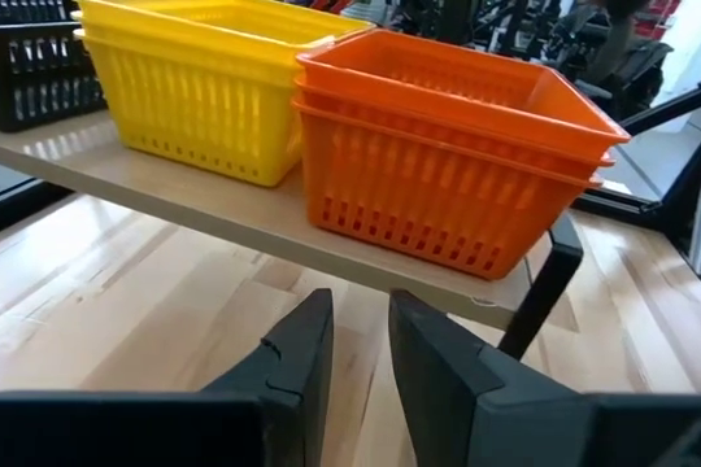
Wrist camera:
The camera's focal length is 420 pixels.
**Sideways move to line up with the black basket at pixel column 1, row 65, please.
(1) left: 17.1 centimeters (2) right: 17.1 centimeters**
(1)

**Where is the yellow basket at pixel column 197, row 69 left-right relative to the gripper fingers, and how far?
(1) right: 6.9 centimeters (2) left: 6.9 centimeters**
(2)

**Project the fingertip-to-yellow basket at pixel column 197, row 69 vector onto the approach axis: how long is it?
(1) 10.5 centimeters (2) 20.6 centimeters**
(1)

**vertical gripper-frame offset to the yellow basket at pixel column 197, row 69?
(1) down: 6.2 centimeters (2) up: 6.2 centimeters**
(2)

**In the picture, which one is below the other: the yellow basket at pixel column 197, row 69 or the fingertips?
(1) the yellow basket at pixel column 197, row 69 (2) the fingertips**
(2)

